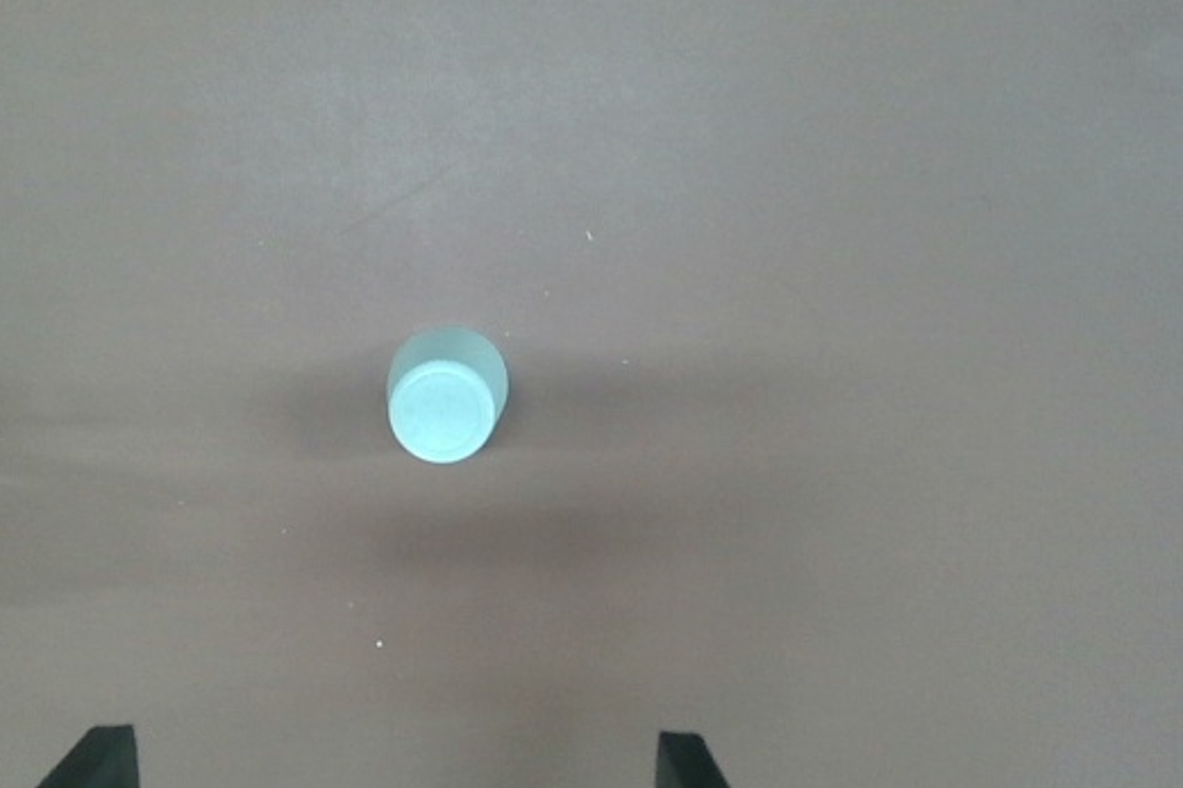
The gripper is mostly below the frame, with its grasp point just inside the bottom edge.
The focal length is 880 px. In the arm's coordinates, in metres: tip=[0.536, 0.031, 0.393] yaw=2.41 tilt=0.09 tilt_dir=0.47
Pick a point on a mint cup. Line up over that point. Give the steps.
Mint cup: at (446, 396)
Spot straight below the gripper: (456, 428)
Error right in the image ~ -0.005 m
Error up in the image ~ 0.018 m
Image right, in the arm's axes = (cos(yaw), sin(yaw)) = (cos(2.41), sin(2.41)) = (-0.744, 0.668)
Image up, in the arm's axes = (-sin(yaw), cos(yaw)) = (-0.668, -0.744)
Move = error right * image right + error up * image up = -0.005 * (-0.744, 0.668) + 0.018 * (-0.668, -0.744) = (-0.008, -0.017) m
Target = tip + move = (0.536, 0.031) + (-0.008, -0.017) = (0.528, 0.014) m
Length of the move = sqrt((-0.008)**2 + (-0.017)**2) = 0.019 m
Lined up before the move (within 0.02 m)? 0.019 < 0.02, so yes
